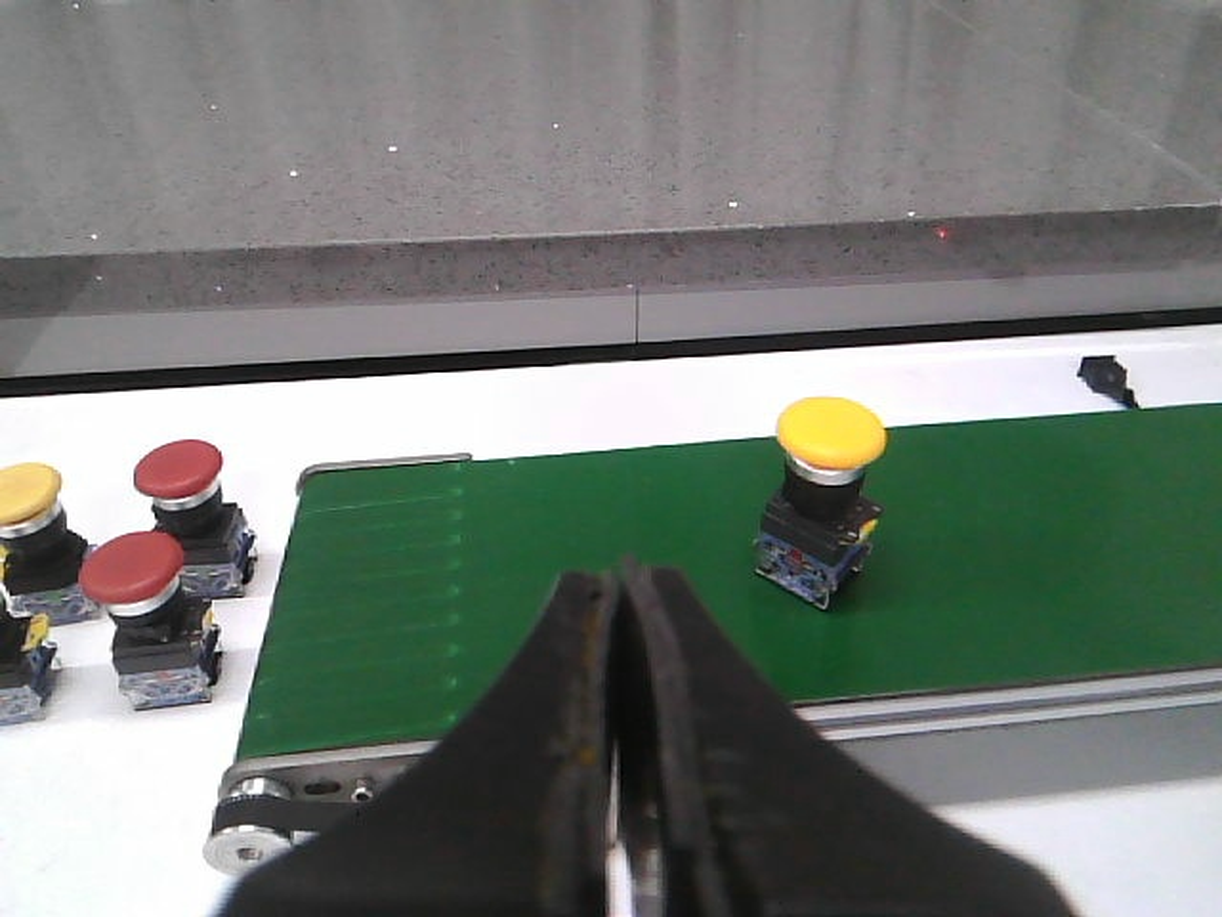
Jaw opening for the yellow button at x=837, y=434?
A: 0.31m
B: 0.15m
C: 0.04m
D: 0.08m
C: 0.04m
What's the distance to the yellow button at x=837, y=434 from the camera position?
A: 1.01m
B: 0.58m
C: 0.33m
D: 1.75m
C: 0.33m
